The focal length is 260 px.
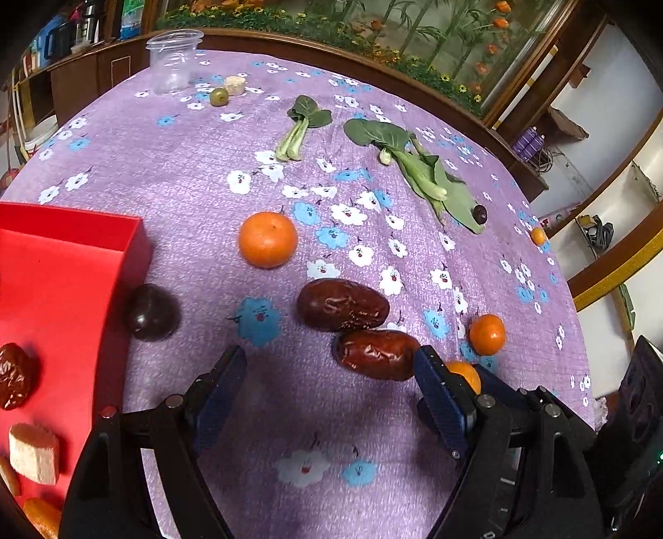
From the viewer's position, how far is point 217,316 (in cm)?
12.6

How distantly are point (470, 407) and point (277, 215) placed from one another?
13.2 centimetres

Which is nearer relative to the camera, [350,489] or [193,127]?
[350,489]

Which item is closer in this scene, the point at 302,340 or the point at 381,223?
the point at 302,340

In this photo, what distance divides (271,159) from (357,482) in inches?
9.55

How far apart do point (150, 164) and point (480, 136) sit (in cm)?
149.9

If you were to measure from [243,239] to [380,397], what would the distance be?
0.118m

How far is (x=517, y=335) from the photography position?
20.8 cm

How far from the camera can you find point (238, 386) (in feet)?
0.324

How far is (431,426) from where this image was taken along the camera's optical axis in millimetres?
124

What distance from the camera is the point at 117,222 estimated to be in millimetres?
96

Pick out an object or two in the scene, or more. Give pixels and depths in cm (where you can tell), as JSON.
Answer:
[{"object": "dark fruit", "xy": [480, 213], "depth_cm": 27.4}, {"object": "red date", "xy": [375, 354], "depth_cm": 12.1}, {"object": "green fruit", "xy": [219, 97], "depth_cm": 21.2}, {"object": "red box", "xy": [61, 265]}, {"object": "dark plum", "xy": [152, 312], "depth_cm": 9.7}, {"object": "tangerine", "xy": [268, 238], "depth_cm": 13.3}]

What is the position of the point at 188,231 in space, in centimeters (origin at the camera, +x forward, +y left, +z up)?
(14.0, 8.9, 3.0)

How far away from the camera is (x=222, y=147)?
0.188 m

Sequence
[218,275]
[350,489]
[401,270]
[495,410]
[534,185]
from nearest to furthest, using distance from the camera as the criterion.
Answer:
[495,410] → [350,489] → [218,275] → [401,270] → [534,185]

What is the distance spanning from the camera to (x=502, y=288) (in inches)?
9.24

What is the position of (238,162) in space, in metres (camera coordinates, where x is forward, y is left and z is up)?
(0.184, 0.076, 0.096)

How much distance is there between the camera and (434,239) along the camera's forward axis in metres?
0.215
